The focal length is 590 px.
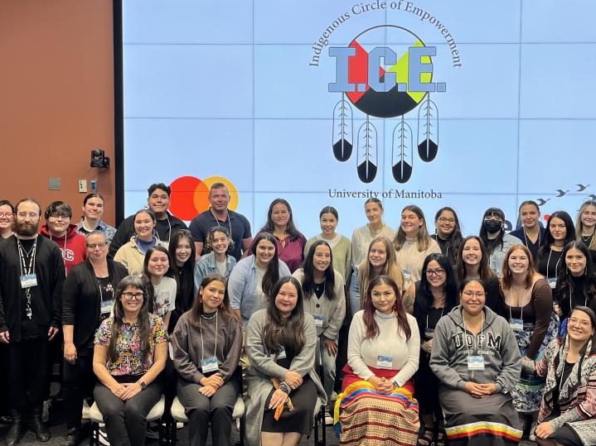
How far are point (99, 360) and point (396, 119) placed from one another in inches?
144

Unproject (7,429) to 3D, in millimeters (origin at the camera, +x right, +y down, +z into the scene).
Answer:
(-1915, 1363, 3935)

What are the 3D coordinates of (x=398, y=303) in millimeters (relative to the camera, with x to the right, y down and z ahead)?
(594, 476, 3498)

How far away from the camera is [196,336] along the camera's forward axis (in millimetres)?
3435

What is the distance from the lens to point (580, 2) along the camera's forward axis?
5.56 meters

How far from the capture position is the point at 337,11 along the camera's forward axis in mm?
5707

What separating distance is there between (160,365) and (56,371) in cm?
205

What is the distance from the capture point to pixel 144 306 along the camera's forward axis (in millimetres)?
3387

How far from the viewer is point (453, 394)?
324 cm

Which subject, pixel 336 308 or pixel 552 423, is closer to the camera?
pixel 552 423

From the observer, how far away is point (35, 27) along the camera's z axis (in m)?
5.77

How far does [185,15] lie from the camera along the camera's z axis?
5801mm

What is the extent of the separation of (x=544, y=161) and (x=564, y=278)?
2229 millimetres

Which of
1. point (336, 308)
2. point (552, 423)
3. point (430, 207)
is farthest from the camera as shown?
point (430, 207)

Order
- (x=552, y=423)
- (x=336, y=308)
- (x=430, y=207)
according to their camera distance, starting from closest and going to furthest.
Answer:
1. (x=552, y=423)
2. (x=336, y=308)
3. (x=430, y=207)

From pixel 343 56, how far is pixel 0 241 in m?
3.47

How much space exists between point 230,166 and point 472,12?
276 cm

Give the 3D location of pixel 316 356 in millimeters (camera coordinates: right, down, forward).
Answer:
(113, 826, 3661)

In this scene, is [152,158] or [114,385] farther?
[152,158]

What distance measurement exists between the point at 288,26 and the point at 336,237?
96.7 inches

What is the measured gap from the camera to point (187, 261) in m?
3.90

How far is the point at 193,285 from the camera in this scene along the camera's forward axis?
3.91 meters

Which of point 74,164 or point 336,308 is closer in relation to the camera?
point 336,308
